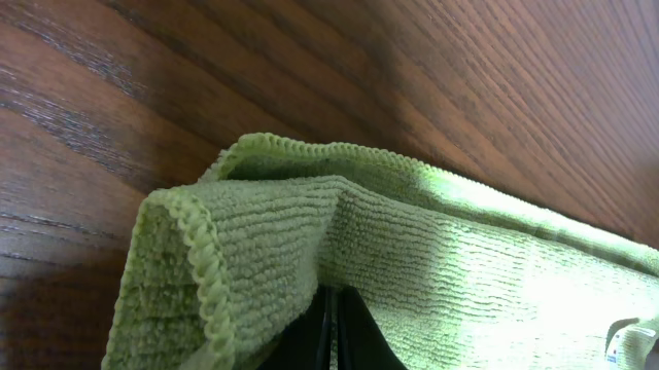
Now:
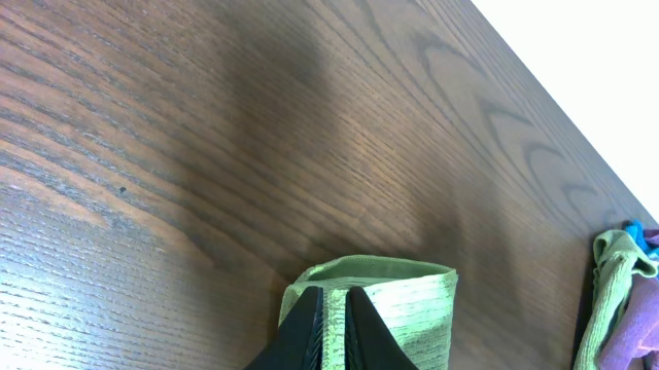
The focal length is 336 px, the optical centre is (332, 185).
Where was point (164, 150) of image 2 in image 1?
out of view
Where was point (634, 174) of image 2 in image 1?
out of view
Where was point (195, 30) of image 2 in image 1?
out of view
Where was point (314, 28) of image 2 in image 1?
out of view
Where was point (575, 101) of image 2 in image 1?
out of view
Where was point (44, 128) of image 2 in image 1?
out of view
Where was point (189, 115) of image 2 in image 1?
out of view
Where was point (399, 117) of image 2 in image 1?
out of view
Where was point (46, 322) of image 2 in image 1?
out of view
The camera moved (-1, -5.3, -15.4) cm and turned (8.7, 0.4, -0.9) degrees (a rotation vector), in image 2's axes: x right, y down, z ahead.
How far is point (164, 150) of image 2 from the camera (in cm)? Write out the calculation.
Same point in image 1: out of view, so can't triangulate
Estimated depth ≈ 19.3 cm
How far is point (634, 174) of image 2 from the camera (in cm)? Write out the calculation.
Same point in image 1: out of view, so can't triangulate
Estimated depth ≈ 56.8 cm
